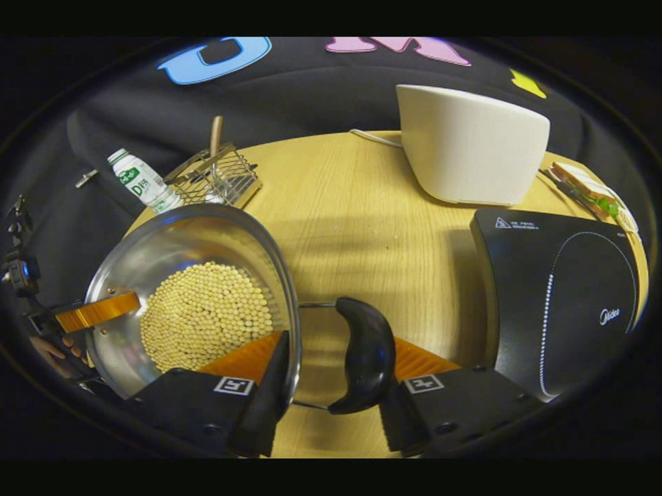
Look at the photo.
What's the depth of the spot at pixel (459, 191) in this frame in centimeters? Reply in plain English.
Seen from the camera, the spot at pixel (459, 191) lies at a depth of 18.2cm.

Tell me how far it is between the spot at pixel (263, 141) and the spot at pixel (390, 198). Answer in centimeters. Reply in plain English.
distance from the spot at pixel (263, 141) to the spot at pixel (390, 198) is roughly 59.5cm

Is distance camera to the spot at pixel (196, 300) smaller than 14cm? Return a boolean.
False

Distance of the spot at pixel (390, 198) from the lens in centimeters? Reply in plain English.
Relative to the camera, the spot at pixel (390, 198) sits at a depth of 24.0cm.

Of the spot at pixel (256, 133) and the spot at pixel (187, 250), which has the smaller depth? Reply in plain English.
When the spot at pixel (256, 133) and the spot at pixel (187, 250) are compared by distance to the camera, the closer is the spot at pixel (187, 250).

